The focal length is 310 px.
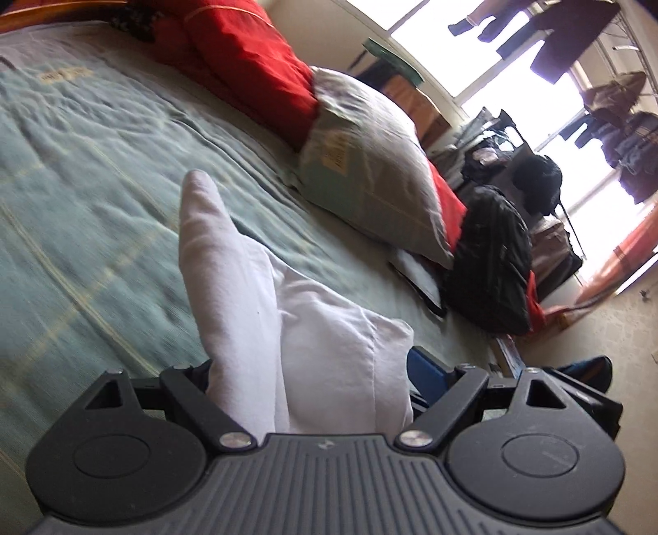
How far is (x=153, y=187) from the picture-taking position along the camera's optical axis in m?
0.313

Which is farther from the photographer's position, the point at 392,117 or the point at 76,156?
the point at 392,117

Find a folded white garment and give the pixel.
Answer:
[296,329]

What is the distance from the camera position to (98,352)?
0.597ft

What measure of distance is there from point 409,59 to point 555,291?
2113 millimetres

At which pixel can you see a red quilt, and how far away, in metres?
[247, 58], 0.543 metres

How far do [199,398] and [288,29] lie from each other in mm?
2468

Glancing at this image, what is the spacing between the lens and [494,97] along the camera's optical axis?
1889 mm

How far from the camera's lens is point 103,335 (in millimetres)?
192

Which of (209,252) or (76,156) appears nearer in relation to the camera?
(209,252)

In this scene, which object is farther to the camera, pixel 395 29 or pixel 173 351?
pixel 395 29

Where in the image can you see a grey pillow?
(370, 165)

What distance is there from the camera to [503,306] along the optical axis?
2.219 feet

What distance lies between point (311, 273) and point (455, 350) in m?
0.410

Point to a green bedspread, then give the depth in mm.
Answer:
(82, 185), 238 mm

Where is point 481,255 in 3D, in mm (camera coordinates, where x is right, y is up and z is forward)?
(397, 60, 713)

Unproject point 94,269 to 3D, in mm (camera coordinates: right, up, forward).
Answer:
(-201, 8, 213)

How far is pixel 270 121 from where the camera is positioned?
0.632 meters

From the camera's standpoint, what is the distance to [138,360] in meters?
0.205

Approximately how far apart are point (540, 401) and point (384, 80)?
181.9cm

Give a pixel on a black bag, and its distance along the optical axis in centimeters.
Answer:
(490,255), 70.2 centimeters

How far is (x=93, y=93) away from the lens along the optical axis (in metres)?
0.311
